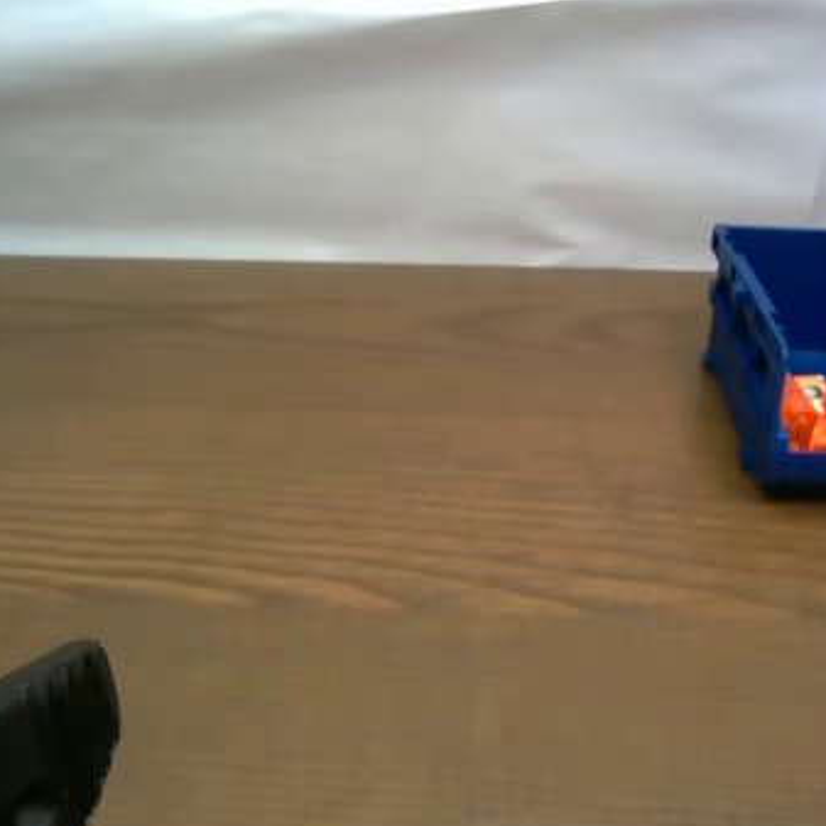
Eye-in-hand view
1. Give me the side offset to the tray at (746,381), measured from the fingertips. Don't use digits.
Eleven centimetres right.
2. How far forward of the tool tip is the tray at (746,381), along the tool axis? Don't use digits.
Thirty centimetres.
